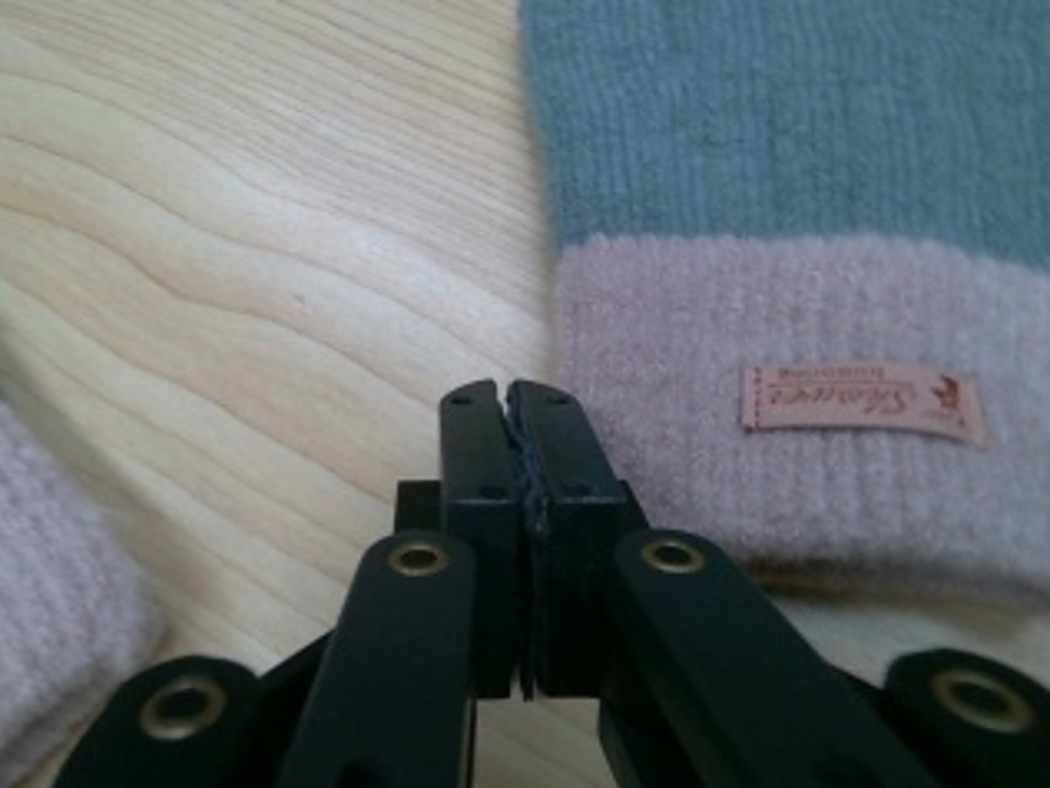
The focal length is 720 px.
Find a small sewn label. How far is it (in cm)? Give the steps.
Position in the image: (859, 402)
Edges: (742, 390), (979, 407)
Size in the image = sqrt((979 - 742)^2 + (407 - 390)^2) = 238 px
Physical size: about 3.5 cm
Distance from the camera = focal length * physical size / size in the image = 720 * 3.5 / 238 = 10.6 cm
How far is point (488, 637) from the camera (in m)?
0.08
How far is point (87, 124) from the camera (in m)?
0.15
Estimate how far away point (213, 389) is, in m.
0.13
